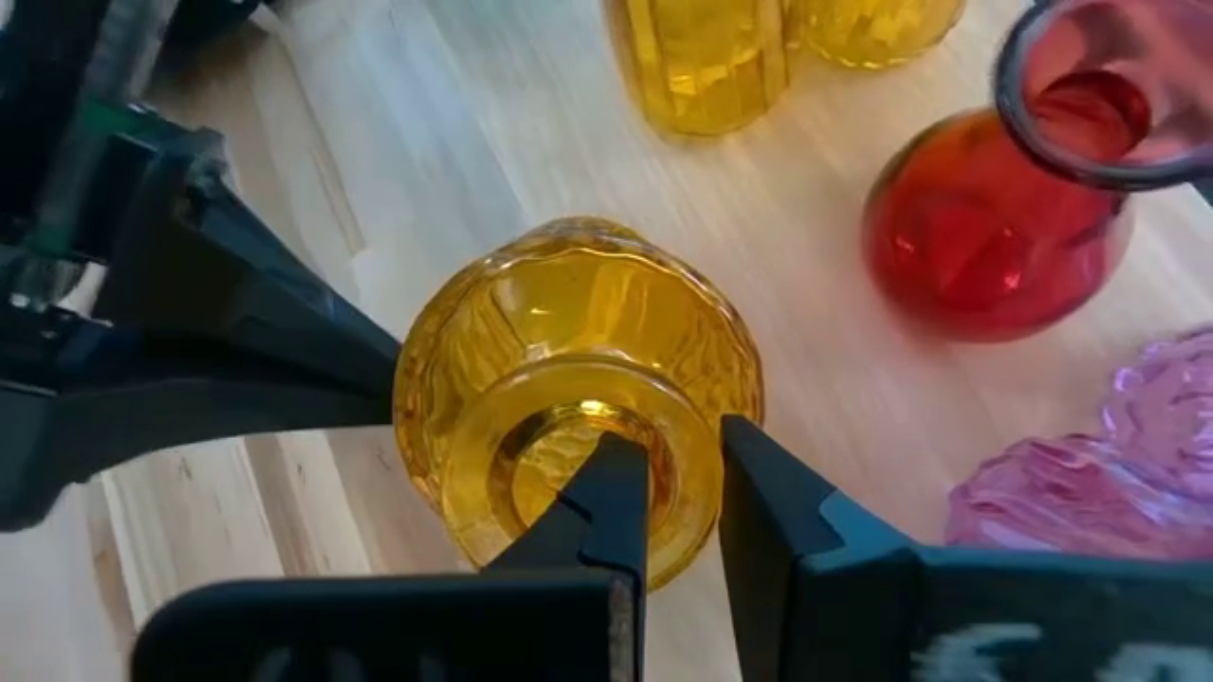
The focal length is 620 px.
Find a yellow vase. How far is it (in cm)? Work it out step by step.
Position in the image: (869, 35)
Endpoints: (804, 34), (944, 34)
Apparent size = 944 - 804 = 140 px
Actual size ~ 4.7 cm
Distance = focal length * actual size / apparent size = 620 * 4.7 / 140 = 20.8 cm
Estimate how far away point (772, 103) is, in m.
0.221
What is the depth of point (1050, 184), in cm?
13.1
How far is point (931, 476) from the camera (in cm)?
19.6
